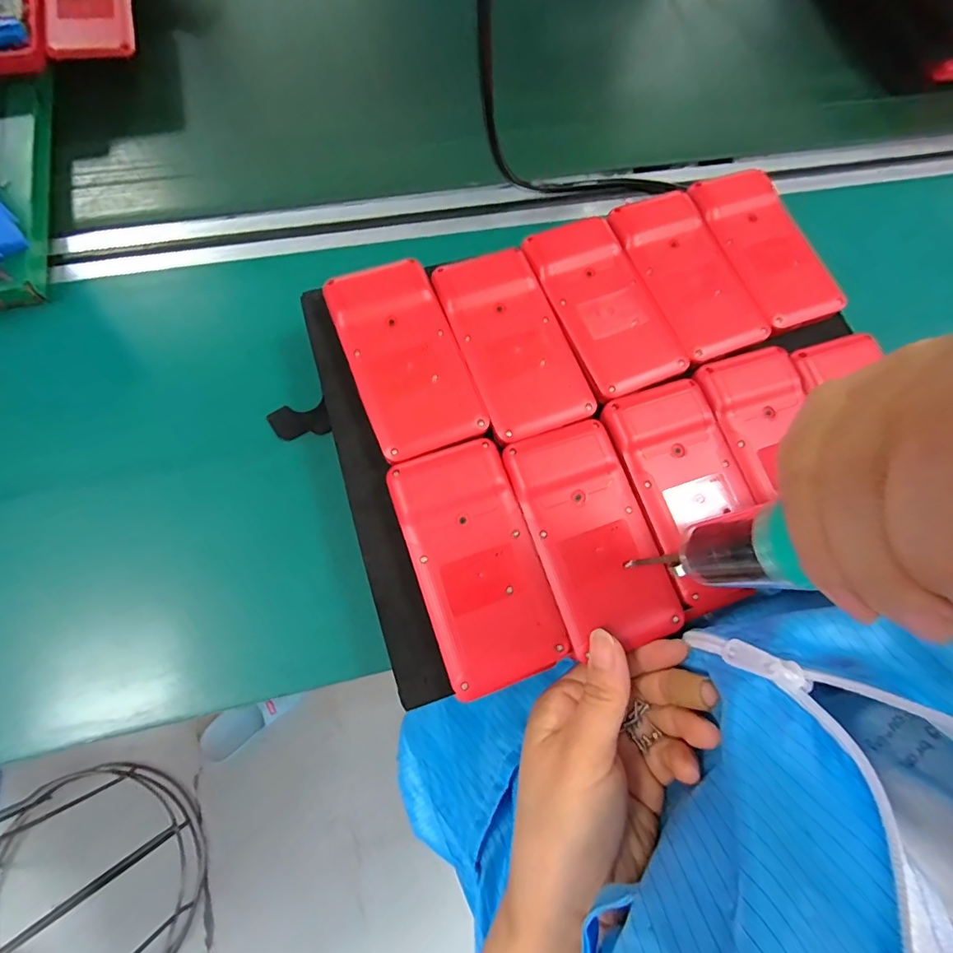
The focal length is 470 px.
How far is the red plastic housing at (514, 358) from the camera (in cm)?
27.3
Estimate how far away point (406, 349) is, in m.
0.258
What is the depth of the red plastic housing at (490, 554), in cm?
23.8
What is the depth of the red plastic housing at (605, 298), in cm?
28.5
